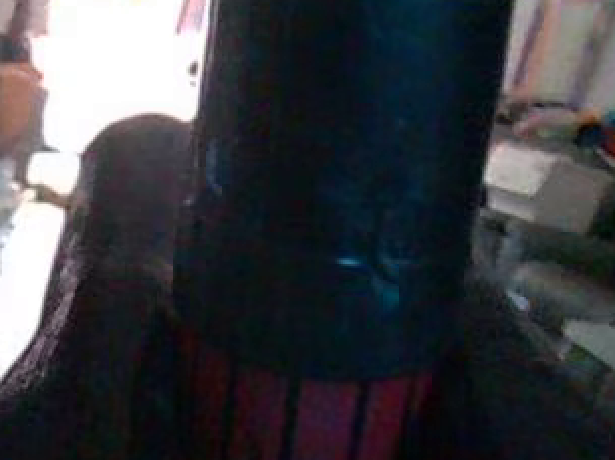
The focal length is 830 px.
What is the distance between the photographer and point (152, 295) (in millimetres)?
67

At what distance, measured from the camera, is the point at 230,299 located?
6.0 centimetres

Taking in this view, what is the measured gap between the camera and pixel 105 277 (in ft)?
0.22

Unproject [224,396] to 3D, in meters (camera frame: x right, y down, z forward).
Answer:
(-0.006, 0.013, 0.062)

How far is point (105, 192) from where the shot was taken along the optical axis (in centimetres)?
8.2

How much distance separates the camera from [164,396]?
0.205 feet

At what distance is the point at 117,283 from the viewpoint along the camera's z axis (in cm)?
6.7

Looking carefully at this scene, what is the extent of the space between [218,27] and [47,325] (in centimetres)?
2.8

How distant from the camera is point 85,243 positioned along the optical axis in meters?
0.07

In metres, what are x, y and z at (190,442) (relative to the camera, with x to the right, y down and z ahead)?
(-0.009, 0.017, 0.065)

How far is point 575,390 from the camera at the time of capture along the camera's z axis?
67 mm

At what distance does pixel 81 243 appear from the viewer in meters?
0.07

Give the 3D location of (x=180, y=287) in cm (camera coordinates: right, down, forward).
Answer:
(-1.0, 0.4, 6.4)
